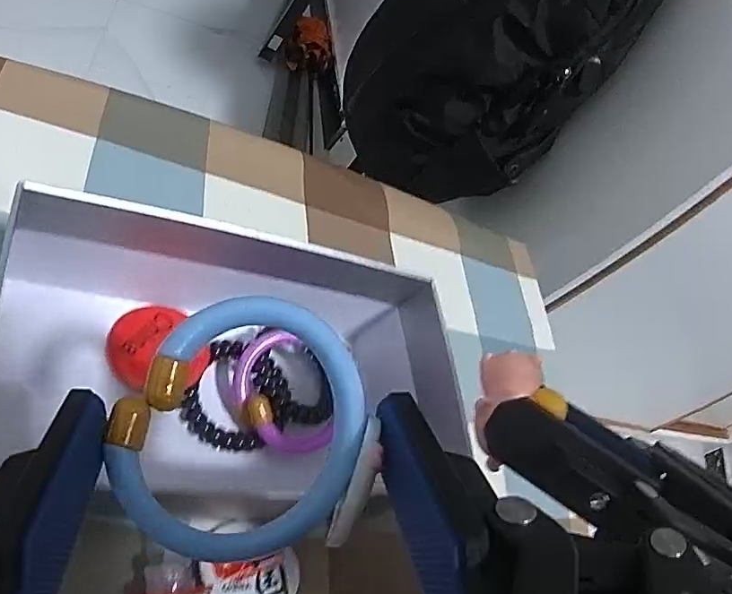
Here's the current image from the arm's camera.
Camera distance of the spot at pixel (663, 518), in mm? about 117 millimeters
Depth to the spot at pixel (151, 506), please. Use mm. about 102 millimeters
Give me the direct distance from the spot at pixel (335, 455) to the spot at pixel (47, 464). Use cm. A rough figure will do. about 6 centimeters
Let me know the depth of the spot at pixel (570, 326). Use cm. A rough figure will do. about 62 centimeters
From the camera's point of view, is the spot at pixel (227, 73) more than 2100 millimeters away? no
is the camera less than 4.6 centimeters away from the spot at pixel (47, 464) no
